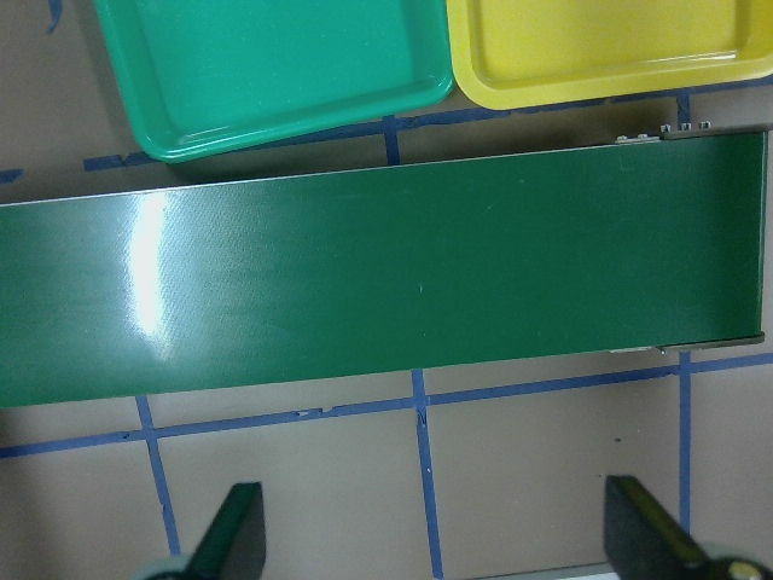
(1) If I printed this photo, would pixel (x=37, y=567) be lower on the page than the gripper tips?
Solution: yes
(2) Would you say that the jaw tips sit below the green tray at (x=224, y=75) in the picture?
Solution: yes
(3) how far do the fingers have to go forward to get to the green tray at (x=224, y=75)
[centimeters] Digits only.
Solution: 30.1
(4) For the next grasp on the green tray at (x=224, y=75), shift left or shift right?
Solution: left
